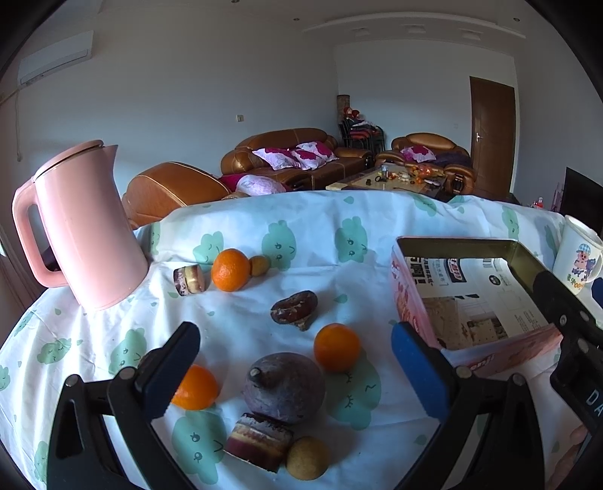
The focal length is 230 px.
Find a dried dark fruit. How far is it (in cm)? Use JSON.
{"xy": [295, 308], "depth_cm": 18.5}
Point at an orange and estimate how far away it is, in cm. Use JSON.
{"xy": [336, 348], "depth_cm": 15.0}
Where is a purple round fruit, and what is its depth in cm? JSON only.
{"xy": [283, 388], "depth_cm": 11.0}
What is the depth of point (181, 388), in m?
0.12
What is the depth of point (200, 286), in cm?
24.4
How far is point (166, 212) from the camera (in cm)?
107.8
